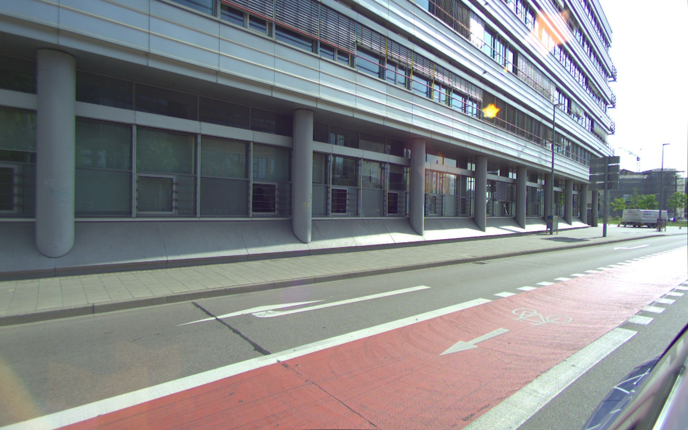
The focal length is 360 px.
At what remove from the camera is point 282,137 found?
1096 cm

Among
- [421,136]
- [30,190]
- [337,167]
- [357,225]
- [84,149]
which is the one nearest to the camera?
[30,190]

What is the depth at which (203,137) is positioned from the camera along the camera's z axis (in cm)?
977

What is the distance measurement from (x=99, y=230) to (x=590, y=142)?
1558 inches

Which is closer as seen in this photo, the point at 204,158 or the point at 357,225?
the point at 204,158

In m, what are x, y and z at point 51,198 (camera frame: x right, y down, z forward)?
(-5.65, -0.23, 6.97)

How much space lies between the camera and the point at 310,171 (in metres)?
10.9

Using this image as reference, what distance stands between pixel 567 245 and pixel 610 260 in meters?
4.98

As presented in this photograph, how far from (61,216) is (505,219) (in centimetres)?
2139

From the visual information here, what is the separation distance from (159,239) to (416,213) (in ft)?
32.3

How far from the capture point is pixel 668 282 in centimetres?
814

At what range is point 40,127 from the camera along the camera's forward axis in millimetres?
6935

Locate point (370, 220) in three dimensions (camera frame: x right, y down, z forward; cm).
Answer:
(120, 34, 1355)

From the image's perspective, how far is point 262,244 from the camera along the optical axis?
990 cm

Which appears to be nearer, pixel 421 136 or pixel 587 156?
pixel 421 136

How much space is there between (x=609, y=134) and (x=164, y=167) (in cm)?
4797

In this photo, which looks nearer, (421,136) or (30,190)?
(30,190)

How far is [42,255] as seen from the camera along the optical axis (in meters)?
6.93

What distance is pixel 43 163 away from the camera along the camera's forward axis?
694 cm

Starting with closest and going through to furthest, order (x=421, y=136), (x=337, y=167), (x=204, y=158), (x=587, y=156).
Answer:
1. (x=204, y=158)
2. (x=421, y=136)
3. (x=337, y=167)
4. (x=587, y=156)

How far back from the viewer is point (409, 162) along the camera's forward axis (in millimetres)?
15172

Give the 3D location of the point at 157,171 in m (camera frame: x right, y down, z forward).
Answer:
(-4.56, -0.95, 8.92)

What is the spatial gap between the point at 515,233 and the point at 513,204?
2868 millimetres
